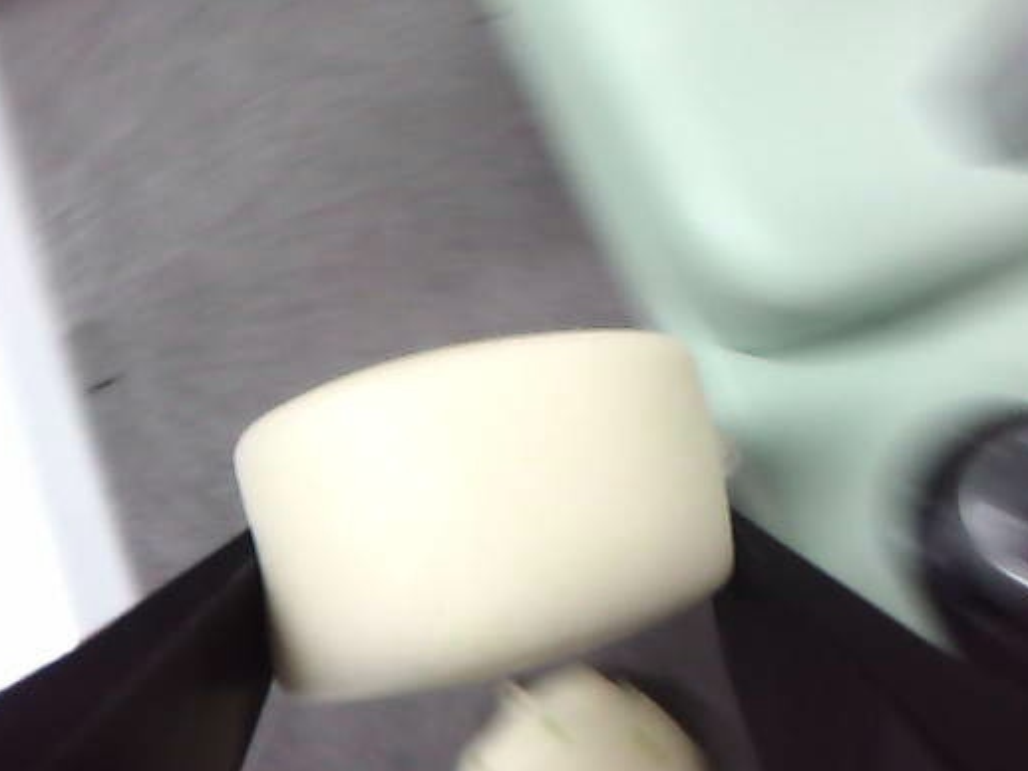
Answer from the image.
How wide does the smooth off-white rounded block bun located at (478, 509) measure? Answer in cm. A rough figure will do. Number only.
3

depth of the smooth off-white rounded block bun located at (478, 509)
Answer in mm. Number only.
88

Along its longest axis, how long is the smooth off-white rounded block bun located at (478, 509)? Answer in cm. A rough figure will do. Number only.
5

